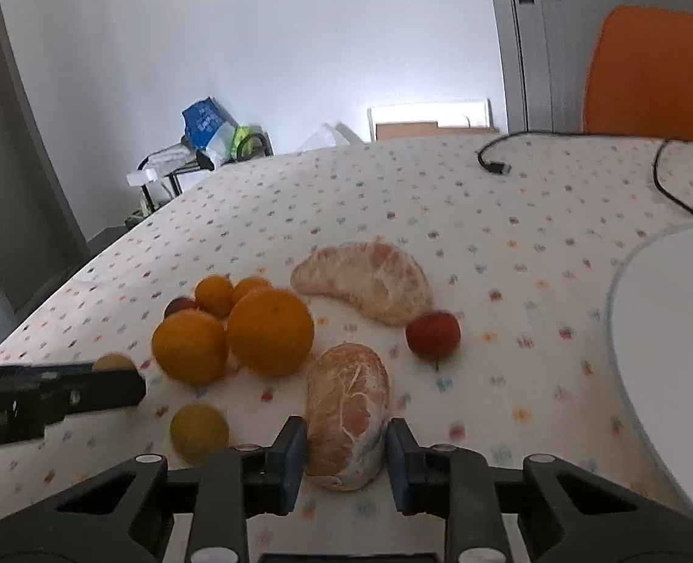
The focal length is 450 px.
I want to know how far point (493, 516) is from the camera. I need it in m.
Approx. 0.066 metres
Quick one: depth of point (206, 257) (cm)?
Approx. 35.1 centimetres
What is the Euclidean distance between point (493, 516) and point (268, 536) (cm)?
Approx. 10.6 centimetres
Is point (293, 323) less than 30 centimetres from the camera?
Yes
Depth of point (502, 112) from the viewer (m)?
Approx. 1.543 metres
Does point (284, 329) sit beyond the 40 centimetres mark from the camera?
No
